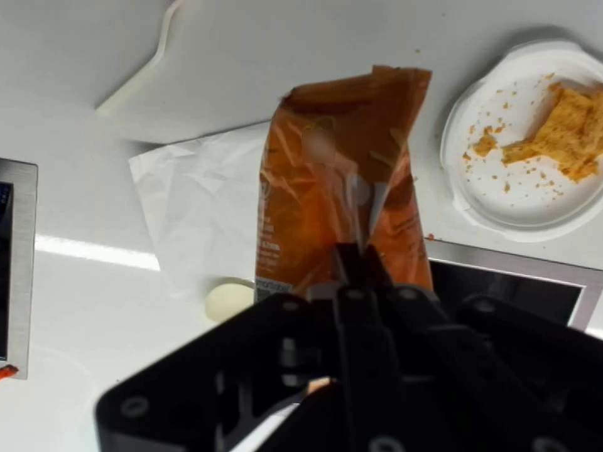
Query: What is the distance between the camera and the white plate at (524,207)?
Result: Approx. 38.4 cm
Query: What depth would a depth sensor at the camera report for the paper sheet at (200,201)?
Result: Approx. 35.3 cm
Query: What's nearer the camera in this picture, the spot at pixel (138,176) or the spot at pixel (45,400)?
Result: The spot at pixel (138,176)
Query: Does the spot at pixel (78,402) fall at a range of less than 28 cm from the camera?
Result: No
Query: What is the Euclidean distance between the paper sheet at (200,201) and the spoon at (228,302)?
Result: Approx. 8.7 cm
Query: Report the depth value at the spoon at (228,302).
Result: Approx. 37.5 cm
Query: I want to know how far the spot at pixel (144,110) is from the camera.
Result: Approx. 33.3 cm
